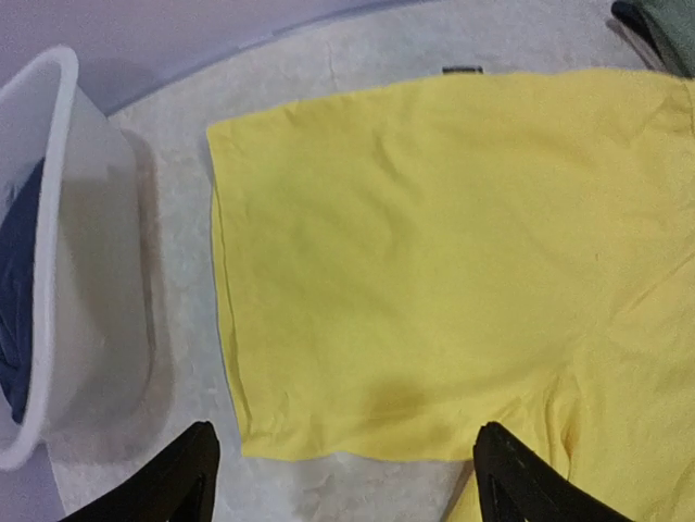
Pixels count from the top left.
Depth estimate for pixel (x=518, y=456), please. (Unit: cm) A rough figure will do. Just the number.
7

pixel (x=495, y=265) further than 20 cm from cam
Yes.

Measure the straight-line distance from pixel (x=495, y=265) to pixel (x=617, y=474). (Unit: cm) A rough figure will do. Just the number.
22

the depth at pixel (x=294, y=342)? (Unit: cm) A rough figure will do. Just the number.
28

